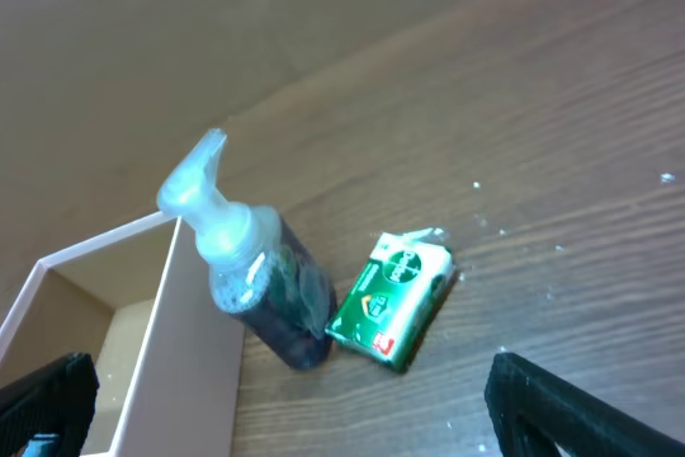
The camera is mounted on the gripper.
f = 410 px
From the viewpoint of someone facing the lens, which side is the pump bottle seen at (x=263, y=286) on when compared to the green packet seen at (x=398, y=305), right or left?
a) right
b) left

a)

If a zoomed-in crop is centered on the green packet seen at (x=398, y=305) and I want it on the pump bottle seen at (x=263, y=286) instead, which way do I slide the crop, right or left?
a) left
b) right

a)

